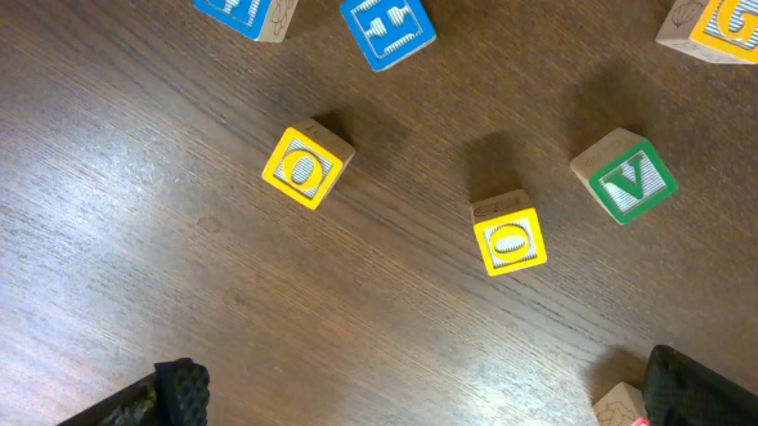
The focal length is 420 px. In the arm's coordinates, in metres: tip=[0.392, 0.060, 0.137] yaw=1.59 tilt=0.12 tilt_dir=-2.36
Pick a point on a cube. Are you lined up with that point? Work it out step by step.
Cube: pixel (313, 155)
Going straight down, the gripper lands at: (432, 198)
Offset right in the picture ≈ -0.054 m
Offset up in the picture ≈ 0.029 m
Picture right, in the arm's axes = (cos(yaw), sin(yaw)) = (cos(1.59), sin(1.59)) = (-0.019, 1.000)
Picture up, in the arm's axes = (-sin(yaw), cos(yaw)) = (-1.000, -0.019)
Move = offset right × picture right + offset up × picture up = -0.054 × (-0.019, 1.000) + 0.029 × (-1.000, -0.019) = (-0.028, -0.055) m
Target = tip + move = (0.392, 0.060) + (-0.028, -0.055) = (0.364, 0.005) m
Distance to move = √((-0.028)² + (-0.055)²) = 0.062 m
Lined up (within 0.02 m)? 0.062 ≥ 0.02, so no
